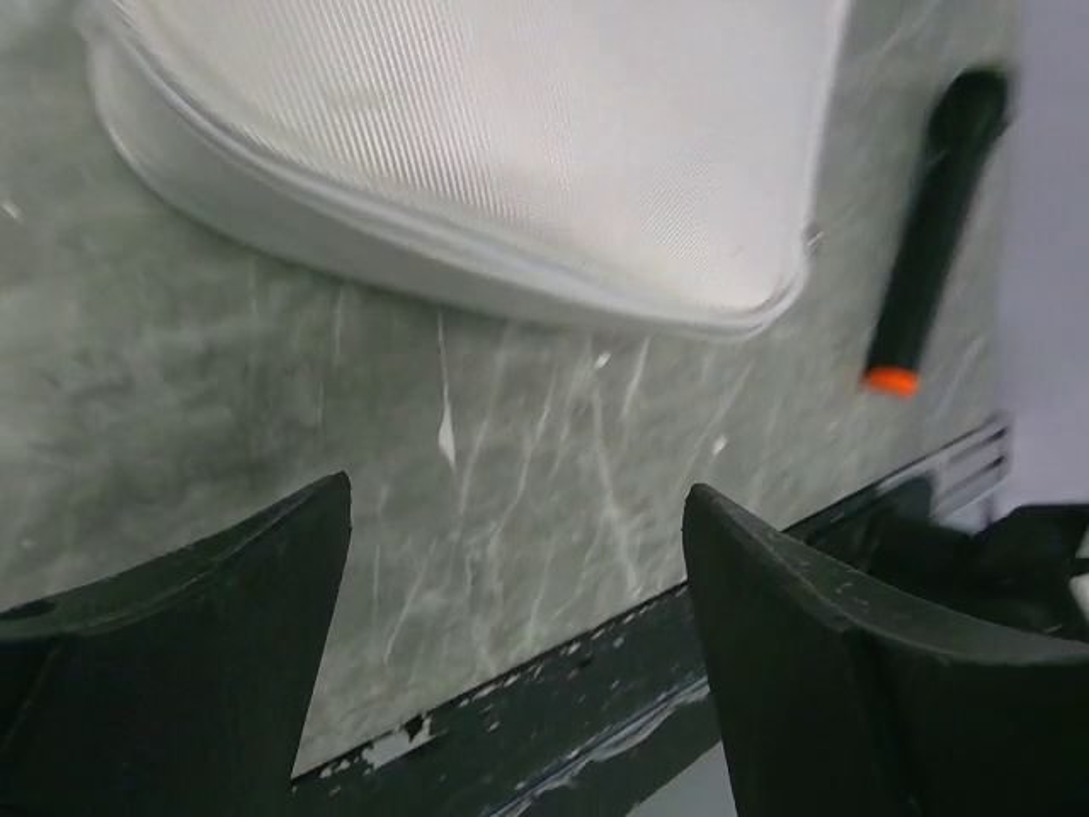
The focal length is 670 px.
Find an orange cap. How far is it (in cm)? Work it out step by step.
Pixel: (887, 378)
Endpoints: (869, 372), (916, 387)
Span in the image = sqrt((916 - 869)**2 + (387 - 372)**2) = 49 px
True span ~ 3.2 cm
Depth = focal length * true span / span in the image = 670 * 3.2 / 49 = 43.8 cm
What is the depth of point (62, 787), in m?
0.064
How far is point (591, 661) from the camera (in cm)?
33.7
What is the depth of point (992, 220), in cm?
59.2
